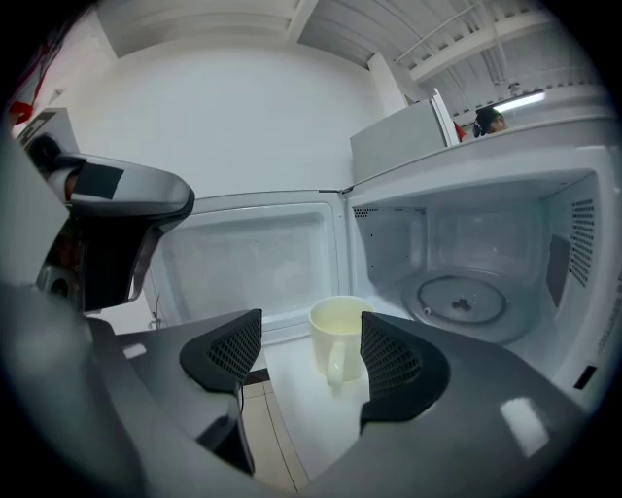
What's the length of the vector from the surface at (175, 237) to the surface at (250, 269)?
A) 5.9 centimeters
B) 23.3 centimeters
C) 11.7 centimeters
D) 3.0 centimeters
C
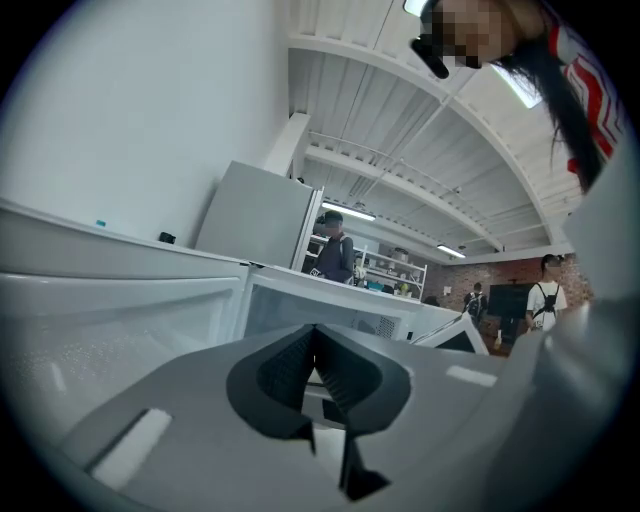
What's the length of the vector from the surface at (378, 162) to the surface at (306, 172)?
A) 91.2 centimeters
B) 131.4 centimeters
B
